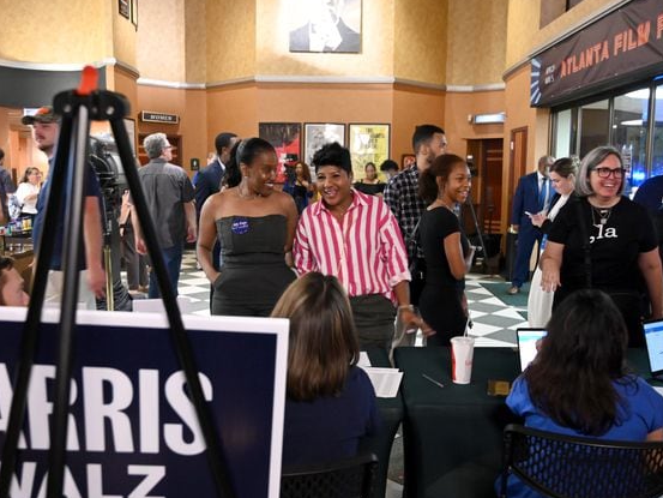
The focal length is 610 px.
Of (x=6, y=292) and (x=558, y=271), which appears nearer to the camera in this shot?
(x=6, y=292)

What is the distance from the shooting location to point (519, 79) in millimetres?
8815

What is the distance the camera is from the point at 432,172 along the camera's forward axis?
10.1 feet

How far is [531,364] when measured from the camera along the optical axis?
1.70 metres

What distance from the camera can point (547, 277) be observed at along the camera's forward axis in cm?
266

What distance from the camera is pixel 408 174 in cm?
411

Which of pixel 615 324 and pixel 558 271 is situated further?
pixel 558 271

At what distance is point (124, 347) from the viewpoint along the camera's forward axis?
0.72 metres

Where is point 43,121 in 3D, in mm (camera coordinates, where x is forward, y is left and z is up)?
(2614, 1221, 540)

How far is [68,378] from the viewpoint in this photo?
1.92ft

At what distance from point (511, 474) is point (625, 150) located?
526cm

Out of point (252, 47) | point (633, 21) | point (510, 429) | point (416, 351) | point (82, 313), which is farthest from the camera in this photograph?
point (252, 47)

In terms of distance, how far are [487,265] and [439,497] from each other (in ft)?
23.7

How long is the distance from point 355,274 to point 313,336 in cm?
114

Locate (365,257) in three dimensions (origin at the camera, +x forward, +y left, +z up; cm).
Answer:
(273, -15, -4)

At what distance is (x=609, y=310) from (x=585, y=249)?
1.08 meters

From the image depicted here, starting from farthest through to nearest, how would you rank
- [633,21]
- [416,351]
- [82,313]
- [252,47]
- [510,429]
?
[252,47], [633,21], [416,351], [510,429], [82,313]

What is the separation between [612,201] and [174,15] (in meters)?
10.9

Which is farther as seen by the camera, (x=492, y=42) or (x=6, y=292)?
(x=492, y=42)

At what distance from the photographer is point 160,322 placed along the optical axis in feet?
2.33

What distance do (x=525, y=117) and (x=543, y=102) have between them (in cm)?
97

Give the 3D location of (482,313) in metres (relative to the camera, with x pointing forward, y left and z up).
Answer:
(6.16, -1.53, -0.65)

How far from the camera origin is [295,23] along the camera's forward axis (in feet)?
35.8
